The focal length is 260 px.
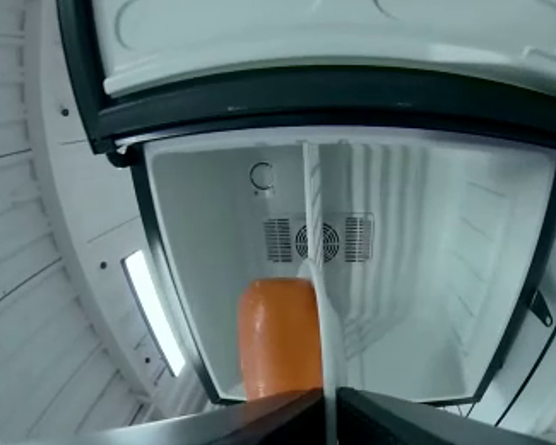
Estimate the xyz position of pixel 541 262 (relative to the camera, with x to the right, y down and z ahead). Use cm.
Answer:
(30.9, 3.6, 20.7)

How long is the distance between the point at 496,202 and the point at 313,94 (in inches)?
11.48

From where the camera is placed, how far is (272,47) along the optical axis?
0.153 metres

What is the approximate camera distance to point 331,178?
17.29 inches

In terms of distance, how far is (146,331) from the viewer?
2378mm

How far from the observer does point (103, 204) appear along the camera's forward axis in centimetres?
207.8

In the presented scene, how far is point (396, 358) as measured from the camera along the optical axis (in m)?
0.380

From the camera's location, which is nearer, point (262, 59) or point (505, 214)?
point (262, 59)

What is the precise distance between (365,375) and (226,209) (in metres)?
0.359

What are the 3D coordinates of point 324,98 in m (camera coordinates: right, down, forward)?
(0.027, -0.080, 0.160)

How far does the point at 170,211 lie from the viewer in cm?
29.3

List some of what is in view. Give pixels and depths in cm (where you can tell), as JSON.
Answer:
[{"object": "plate", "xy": [329, 356]}, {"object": "orange food", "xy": [281, 332], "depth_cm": 12.1}]

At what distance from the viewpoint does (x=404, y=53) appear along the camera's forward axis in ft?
0.442

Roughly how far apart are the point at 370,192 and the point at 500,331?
30.2cm

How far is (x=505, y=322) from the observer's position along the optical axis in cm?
23.7

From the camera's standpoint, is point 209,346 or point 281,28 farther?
point 209,346

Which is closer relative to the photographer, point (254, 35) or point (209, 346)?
point (254, 35)

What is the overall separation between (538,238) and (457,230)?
7.34 inches
